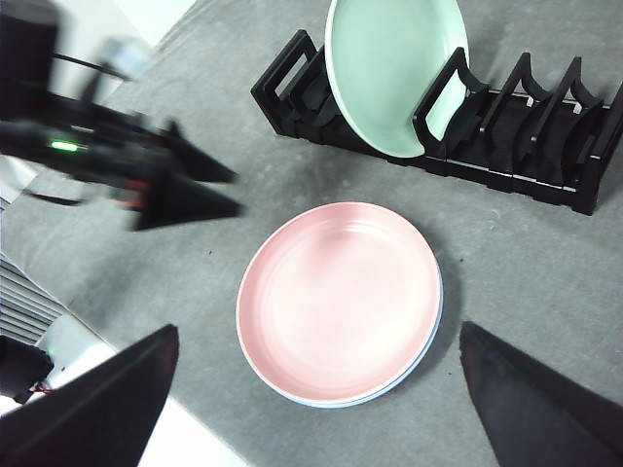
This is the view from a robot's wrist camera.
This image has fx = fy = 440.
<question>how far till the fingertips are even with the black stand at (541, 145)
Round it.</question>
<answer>28 cm</answer>
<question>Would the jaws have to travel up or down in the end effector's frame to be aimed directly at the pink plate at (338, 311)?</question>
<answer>Down</answer>
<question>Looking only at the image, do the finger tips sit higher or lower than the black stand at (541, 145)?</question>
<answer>Lower</answer>
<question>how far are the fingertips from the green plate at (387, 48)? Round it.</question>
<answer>40 cm</answer>
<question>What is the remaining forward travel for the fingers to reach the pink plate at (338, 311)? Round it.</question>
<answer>27 cm</answer>
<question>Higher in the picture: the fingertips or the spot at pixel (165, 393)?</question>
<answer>The fingertips</answer>
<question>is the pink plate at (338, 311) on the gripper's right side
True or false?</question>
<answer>True</answer>
